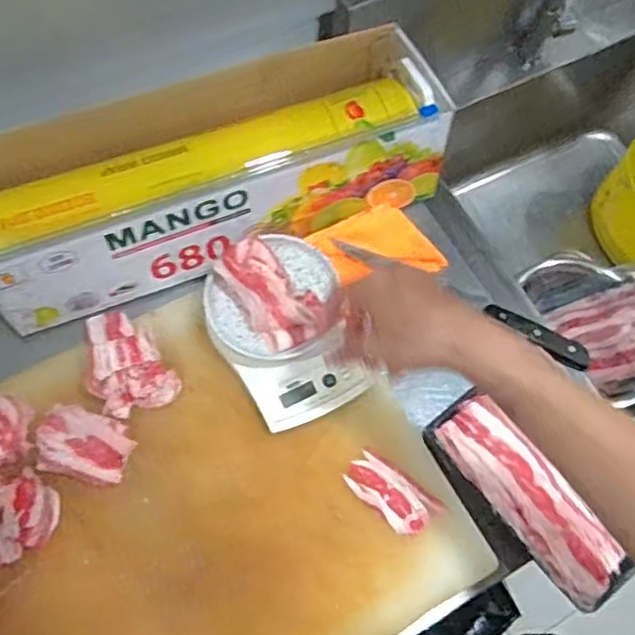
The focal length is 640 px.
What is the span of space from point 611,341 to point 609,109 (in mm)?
478

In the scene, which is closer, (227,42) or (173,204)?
(173,204)

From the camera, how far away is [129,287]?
26.77 inches

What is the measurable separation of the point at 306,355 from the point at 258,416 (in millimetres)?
80

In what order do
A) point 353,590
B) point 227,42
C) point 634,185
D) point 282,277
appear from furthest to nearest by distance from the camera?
point 634,185
point 227,42
point 282,277
point 353,590

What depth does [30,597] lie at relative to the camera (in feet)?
1.884

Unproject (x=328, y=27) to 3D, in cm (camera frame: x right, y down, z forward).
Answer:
(1.4, -36.9, 81.1)

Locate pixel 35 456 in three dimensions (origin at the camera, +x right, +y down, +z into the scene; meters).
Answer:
(-0.267, 0.131, 0.602)

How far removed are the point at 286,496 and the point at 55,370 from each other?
271 mm

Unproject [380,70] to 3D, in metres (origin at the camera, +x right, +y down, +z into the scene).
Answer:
(0.074, -0.291, 0.752)

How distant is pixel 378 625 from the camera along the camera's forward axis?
580 mm

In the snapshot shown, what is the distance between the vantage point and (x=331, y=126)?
0.683 metres

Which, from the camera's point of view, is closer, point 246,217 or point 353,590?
point 353,590

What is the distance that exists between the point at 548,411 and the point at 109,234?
1.377 ft

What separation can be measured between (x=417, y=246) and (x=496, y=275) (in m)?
0.143

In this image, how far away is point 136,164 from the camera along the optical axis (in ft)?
2.145

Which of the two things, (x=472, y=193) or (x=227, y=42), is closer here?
(x=227, y=42)

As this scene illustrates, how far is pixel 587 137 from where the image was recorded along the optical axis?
3.937ft

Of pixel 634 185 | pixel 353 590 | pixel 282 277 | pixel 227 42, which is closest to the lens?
pixel 353 590

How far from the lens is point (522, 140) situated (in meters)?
1.200

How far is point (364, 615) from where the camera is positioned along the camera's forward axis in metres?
0.582

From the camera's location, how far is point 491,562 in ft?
1.991

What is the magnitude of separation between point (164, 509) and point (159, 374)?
12.8 centimetres
